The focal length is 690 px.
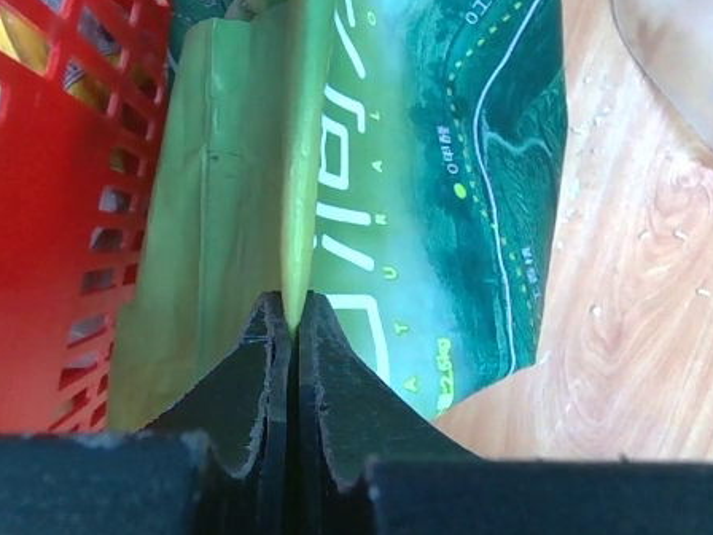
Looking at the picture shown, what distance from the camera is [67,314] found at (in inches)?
8.34

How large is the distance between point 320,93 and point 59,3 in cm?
7.2

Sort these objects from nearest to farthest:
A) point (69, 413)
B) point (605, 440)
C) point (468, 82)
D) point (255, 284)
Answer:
point (255, 284)
point (468, 82)
point (69, 413)
point (605, 440)

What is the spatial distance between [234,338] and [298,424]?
7.2 cm

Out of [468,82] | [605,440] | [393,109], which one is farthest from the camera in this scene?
[605,440]

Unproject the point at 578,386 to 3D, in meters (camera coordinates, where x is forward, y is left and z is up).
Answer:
(0.329, -0.101, -0.054)

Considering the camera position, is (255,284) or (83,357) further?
(83,357)

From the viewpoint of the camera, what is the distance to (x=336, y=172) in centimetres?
16.5

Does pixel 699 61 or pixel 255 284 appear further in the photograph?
pixel 699 61

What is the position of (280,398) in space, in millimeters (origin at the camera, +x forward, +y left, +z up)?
(94, 11, -18)

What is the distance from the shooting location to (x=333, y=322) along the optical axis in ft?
0.432

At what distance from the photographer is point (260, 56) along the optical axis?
0.173 metres

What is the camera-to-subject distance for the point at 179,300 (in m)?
0.169

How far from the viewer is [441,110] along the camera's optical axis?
7.87 inches

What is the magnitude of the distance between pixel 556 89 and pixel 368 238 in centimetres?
10.6

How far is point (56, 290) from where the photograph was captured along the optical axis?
0.198 meters

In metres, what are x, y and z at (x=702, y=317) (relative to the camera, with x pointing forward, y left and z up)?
(0.324, -0.155, -0.022)

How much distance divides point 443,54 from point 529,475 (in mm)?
180

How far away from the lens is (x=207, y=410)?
87 mm

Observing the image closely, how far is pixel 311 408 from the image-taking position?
0.090m

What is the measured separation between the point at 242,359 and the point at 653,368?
0.269m

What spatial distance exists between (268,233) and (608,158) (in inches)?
8.48

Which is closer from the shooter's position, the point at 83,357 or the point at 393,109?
the point at 393,109
